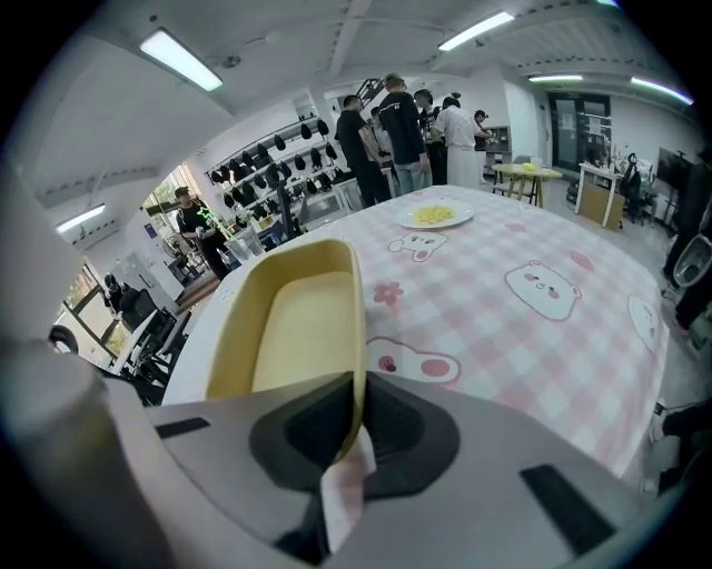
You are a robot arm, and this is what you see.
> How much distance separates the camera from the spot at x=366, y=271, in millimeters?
247
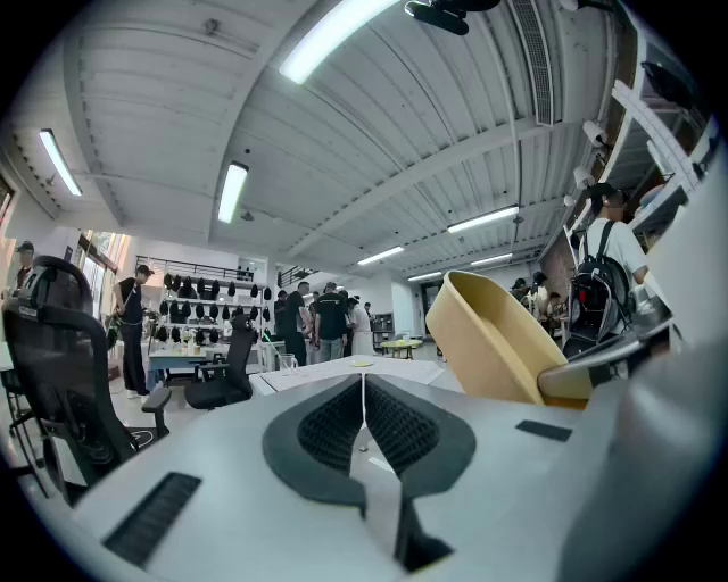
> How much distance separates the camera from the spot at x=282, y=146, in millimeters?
1488
